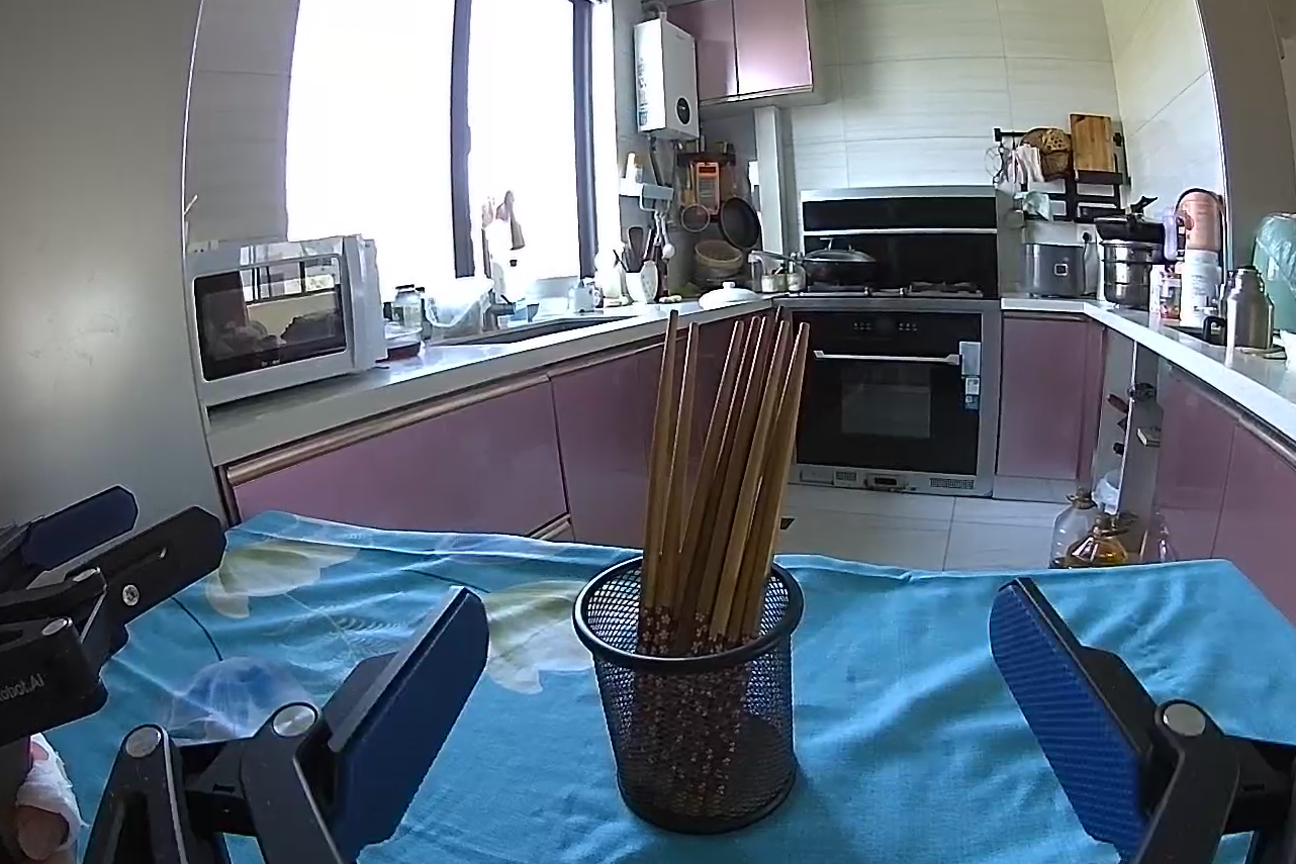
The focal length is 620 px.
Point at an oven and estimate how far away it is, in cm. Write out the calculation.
Position in the image: (903, 379)
Edges: (885, 489), (893, 299)
Apparent span = sqrt((893 - 885)**2 + (489 - 299)**2) = 190 px
True span ~ 77.3 cm
Distance from the camera = focal length * true span / apparent span = 620 * 77.3 / 190 = 252.2 cm
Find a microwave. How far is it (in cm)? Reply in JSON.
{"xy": [279, 315], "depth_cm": 82.4}
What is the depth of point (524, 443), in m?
1.193
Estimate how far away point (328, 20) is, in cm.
115.7
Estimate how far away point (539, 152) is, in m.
2.193
